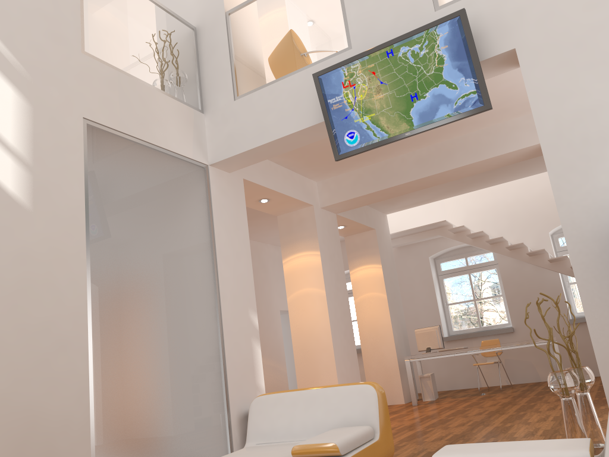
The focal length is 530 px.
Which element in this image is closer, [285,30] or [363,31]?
[363,31]

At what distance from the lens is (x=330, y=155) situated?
6867 millimetres

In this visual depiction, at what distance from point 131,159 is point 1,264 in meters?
1.58

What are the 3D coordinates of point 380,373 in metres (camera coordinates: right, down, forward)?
(1.29, 2.46, 8.96)

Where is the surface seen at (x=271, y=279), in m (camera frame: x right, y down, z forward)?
(-0.69, 1.07, 10.98)

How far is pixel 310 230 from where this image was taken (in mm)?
7496

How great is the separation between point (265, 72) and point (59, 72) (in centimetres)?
202

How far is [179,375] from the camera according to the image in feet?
15.0

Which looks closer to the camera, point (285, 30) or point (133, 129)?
point (133, 129)

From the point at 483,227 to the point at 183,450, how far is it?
7689 millimetres

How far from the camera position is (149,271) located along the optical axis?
4.57m

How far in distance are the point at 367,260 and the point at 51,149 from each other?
6323 mm

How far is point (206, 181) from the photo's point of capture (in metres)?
5.56

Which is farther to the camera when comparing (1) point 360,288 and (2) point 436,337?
(1) point 360,288

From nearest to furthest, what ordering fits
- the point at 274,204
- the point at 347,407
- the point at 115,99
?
the point at 347,407
the point at 115,99
the point at 274,204

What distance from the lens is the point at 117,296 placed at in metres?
4.21

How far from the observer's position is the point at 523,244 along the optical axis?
892 cm

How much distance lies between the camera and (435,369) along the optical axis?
1039 cm

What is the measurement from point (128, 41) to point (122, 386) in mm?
3167

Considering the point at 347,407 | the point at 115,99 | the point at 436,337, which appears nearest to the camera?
the point at 347,407

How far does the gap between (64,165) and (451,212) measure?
324 inches

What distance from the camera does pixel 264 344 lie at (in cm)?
1024

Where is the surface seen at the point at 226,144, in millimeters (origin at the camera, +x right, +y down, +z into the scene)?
(-823, -879, 5547)
